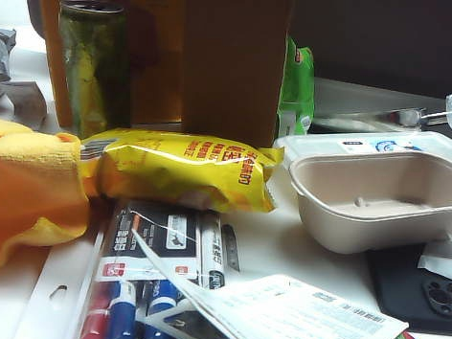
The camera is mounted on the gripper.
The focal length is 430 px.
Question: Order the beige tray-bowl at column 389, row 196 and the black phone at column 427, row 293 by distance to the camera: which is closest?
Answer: the black phone

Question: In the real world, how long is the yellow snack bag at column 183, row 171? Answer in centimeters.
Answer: 13.0 centimeters

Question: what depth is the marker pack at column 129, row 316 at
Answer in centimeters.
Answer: 25.2 centimeters

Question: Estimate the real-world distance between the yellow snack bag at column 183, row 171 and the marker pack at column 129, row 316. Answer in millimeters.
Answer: 125 millimeters

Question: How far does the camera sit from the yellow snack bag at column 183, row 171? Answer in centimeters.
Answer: 33.3 centimeters

